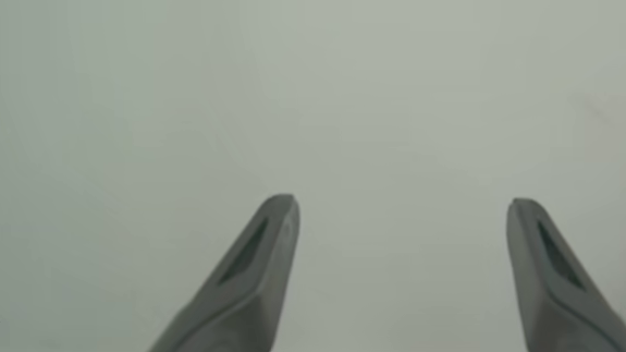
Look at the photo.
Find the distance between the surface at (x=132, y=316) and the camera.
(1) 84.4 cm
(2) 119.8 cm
1
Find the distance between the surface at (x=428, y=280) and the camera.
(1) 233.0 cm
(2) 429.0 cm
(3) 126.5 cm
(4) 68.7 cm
4
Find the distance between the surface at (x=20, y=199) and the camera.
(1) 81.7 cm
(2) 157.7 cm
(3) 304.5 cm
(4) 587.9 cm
1
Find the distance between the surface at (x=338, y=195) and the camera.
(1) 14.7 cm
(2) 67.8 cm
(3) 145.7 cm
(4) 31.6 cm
2
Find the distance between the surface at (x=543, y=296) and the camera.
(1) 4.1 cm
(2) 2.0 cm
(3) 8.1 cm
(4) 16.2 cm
3
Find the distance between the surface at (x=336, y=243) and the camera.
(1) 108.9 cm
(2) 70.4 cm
2
